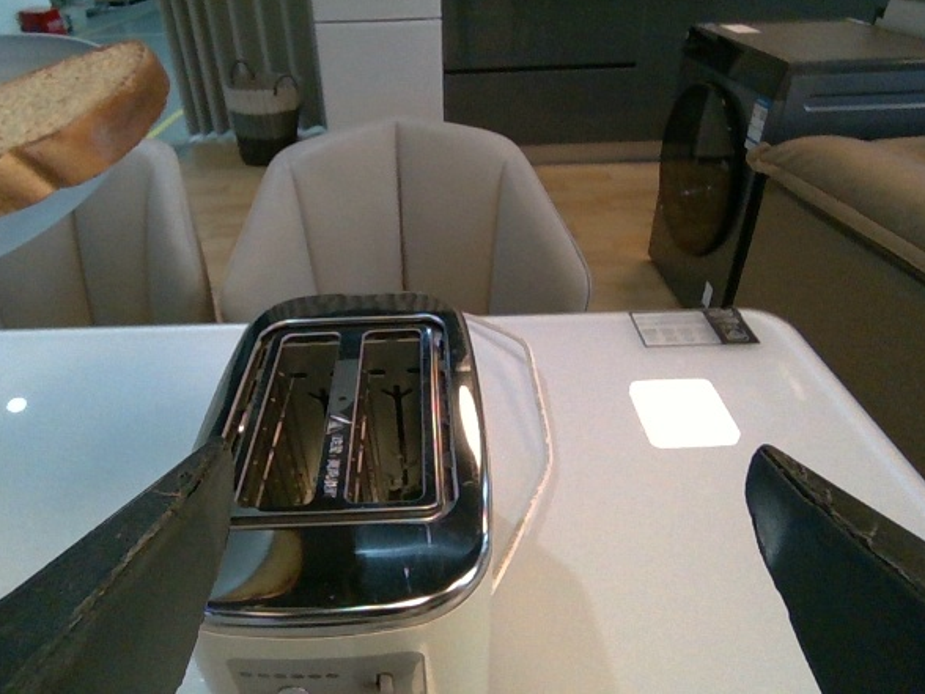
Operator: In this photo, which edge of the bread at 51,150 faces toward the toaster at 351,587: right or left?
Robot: Right
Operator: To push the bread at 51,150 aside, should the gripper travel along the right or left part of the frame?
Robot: Left
